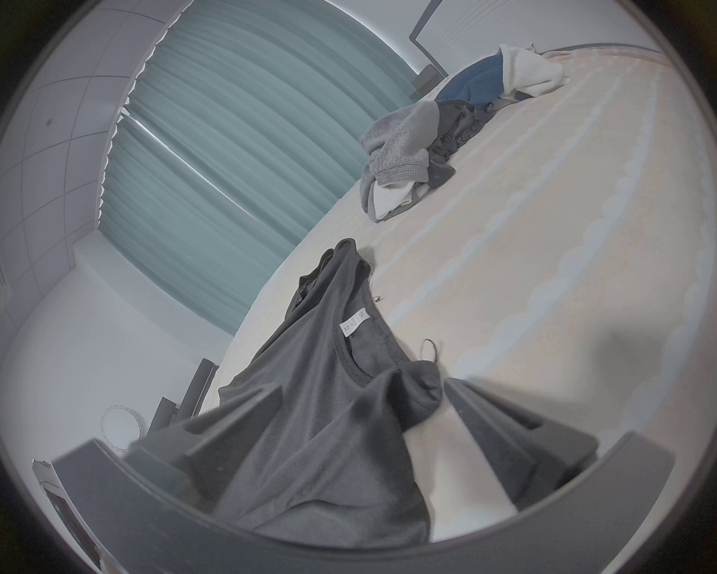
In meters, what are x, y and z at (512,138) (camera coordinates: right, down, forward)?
(0.207, -0.200, 0.174)

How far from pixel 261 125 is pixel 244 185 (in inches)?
19.56

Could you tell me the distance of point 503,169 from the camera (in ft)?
0.538

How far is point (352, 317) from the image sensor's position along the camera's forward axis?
20.2cm

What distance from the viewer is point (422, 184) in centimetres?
26.5

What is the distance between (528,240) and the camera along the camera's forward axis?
107 millimetres

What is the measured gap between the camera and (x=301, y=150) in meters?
1.241

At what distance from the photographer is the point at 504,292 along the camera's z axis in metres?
0.106

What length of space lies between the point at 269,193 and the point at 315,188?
0.393m

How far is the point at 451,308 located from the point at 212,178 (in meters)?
1.952

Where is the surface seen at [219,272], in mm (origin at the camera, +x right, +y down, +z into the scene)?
(-1471, -157, 1780)

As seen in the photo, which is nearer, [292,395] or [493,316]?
[493,316]

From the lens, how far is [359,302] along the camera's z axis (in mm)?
214

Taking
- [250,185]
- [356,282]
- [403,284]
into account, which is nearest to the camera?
[403,284]

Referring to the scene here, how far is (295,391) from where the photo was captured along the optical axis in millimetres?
197

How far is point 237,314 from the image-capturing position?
2.125 meters

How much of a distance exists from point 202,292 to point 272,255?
1.100m

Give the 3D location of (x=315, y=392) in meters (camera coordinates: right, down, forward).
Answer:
(-0.041, 0.100, 0.168)

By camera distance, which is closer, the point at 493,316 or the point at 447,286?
the point at 493,316

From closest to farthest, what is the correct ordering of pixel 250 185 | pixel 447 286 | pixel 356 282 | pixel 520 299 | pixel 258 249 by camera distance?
pixel 520 299
pixel 447 286
pixel 356 282
pixel 250 185
pixel 258 249

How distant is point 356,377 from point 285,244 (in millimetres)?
1715

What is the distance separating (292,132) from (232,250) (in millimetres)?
1191

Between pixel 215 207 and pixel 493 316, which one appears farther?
pixel 215 207
